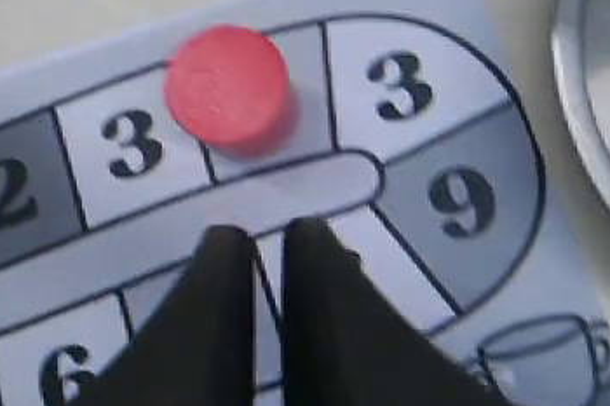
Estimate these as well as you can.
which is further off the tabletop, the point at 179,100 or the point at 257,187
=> the point at 179,100
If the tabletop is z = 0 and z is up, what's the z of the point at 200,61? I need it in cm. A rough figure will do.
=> 6 cm
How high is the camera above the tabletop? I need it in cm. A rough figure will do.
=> 28 cm
